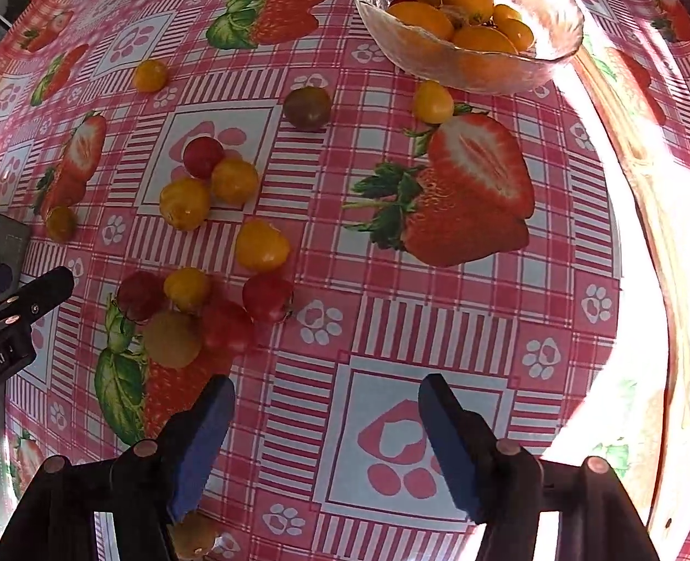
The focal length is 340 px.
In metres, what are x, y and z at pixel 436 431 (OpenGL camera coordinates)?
(0.027, -0.044, -0.091)

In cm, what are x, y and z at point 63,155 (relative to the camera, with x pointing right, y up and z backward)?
(-21.3, 10.0, -17.9)

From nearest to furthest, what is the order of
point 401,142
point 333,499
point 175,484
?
point 175,484
point 333,499
point 401,142

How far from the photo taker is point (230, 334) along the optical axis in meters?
0.127

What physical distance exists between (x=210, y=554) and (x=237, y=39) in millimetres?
309

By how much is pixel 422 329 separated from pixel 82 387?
0.188m

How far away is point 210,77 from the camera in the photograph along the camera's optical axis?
17.2cm

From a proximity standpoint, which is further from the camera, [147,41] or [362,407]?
[147,41]

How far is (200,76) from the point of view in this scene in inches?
6.82

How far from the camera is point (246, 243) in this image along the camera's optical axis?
0.432 feet

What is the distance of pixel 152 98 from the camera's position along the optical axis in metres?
0.176

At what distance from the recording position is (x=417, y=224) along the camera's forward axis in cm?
14.3

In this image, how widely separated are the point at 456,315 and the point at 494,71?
106 millimetres

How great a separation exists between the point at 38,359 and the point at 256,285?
0.177 m

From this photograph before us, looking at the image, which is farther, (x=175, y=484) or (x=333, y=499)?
(x=333, y=499)

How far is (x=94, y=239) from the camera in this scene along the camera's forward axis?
0.161 metres

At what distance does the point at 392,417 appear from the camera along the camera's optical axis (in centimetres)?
13.0

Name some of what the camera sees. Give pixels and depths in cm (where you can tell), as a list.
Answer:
- glass bowl (527, 72)
- dark tomato (307, 106): 14.1 cm
